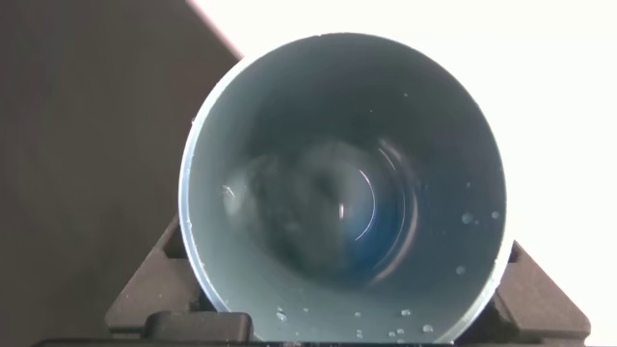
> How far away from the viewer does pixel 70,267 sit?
22.4 cm
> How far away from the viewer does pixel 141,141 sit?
27.5 cm
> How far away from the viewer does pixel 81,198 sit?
23.7 cm
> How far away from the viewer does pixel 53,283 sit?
21.6 cm
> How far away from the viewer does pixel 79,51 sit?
25.4 cm
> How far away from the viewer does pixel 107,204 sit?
24.8 cm
